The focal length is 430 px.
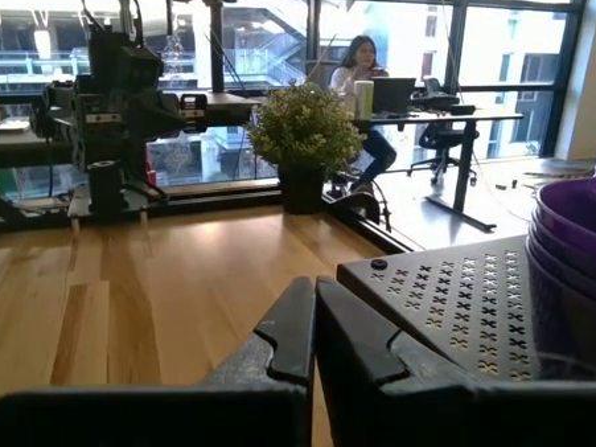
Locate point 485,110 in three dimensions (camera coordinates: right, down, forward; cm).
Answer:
(133.9, -81.0, 311.3)

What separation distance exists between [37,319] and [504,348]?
0.43 meters

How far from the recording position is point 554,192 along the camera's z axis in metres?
0.17

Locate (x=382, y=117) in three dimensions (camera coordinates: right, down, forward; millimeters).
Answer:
(512, -649, 2630)

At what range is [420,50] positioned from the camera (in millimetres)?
4194

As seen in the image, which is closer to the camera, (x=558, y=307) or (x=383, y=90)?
(x=558, y=307)

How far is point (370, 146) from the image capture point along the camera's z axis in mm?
3432

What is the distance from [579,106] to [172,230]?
5569 mm

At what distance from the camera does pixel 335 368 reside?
8.3 cm

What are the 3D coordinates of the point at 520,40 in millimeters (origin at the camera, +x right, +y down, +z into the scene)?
(2375, -1965, 4659)

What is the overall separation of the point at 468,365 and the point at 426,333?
0.02 metres

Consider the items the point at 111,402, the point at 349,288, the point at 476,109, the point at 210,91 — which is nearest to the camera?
the point at 111,402

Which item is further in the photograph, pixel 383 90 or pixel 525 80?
pixel 525 80

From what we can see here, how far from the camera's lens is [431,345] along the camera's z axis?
0.18 m

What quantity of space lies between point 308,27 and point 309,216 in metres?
3.32

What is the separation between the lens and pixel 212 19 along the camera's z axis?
5.169ft

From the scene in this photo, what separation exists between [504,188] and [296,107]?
393.5 centimetres

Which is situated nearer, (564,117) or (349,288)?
(349,288)

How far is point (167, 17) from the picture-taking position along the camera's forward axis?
107.0cm

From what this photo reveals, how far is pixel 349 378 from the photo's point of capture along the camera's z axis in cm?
7.3

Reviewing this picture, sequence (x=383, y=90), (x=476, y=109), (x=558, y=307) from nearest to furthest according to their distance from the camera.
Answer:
1. (x=558, y=307)
2. (x=383, y=90)
3. (x=476, y=109)

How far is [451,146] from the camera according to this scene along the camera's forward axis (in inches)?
150.74

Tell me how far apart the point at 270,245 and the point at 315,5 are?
3498 mm
